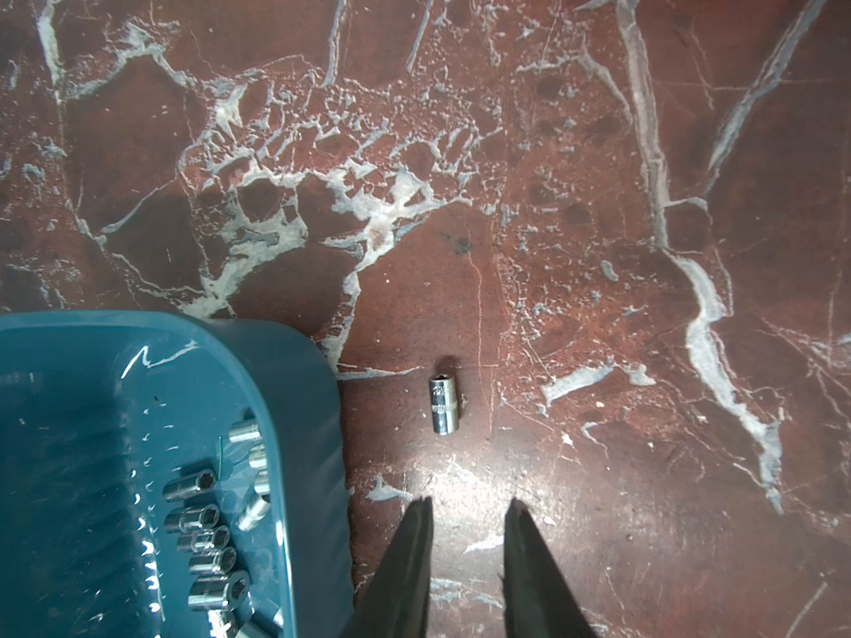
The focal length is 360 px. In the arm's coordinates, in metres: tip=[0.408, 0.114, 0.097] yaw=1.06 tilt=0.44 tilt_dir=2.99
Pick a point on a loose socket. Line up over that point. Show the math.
Loose socket: pixel (444, 404)
Spot straight below the gripper: (494, 415)
Error right in the picture ≈ -0.024 m
Error up in the picture ≈ 0.007 m
Picture right, in the arm's axes = (cos(yaw), sin(yaw)) = (cos(1.06), sin(1.06)) = (0.489, 0.872)
Picture up, in the arm's axes = (-sin(yaw), cos(yaw)) = (-0.872, 0.489)
Move = error right * picture right + error up * picture up = -0.024 * (0.489, 0.872) + 0.007 * (-0.872, 0.489) = (-0.018, -0.018) m
New position = tip + move = (0.408, 0.114) + (-0.018, -0.018) = (0.390, 0.096) m
Length of the move = sqrt((-0.018)^2 + (-0.018)^2) = 0.025 m
Lined up to begin with (within 0.02 m)? 0.025 >= 0.02, so no
